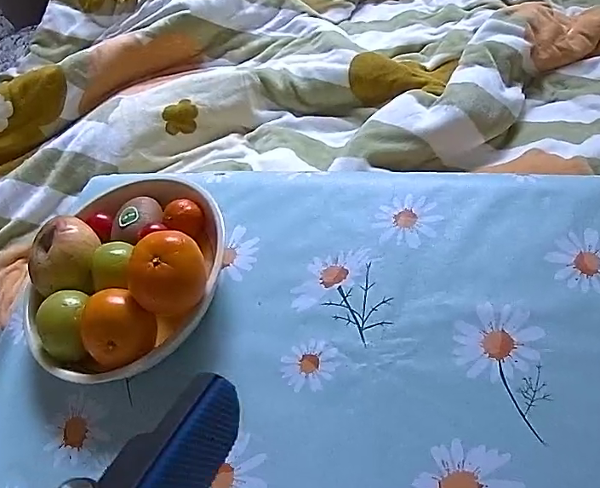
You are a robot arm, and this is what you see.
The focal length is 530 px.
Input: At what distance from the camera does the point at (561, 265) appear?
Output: 0.344 m
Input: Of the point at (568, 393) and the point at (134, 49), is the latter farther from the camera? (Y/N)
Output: Y
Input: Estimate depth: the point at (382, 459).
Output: 0.297 m
